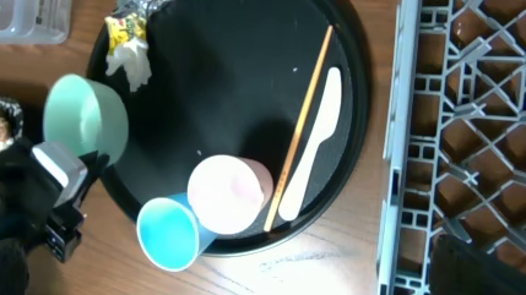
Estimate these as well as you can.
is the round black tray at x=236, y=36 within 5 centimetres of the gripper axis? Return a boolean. True
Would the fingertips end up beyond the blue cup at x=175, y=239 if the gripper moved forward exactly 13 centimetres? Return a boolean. False
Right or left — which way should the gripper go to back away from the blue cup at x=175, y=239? right
